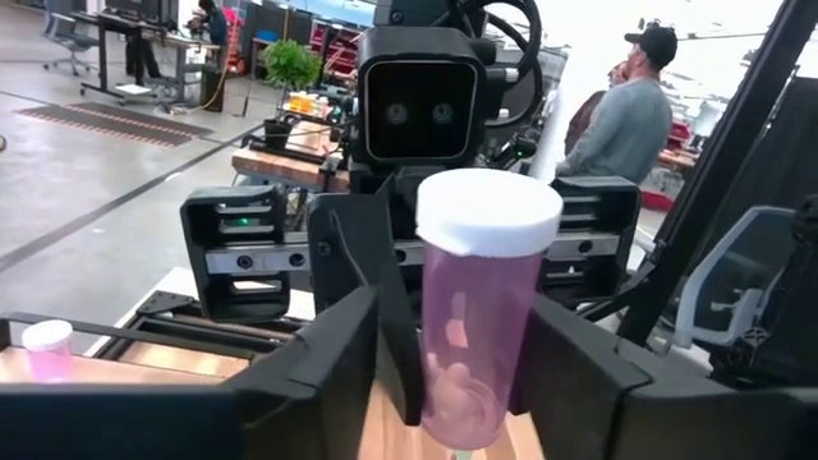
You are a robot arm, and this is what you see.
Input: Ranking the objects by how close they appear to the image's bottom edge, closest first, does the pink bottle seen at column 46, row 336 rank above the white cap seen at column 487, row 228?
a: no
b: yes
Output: b
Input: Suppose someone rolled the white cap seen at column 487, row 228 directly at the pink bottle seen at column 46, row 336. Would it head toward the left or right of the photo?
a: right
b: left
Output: b
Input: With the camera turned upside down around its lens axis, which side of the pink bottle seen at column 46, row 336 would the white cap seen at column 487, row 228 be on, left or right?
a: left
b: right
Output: a
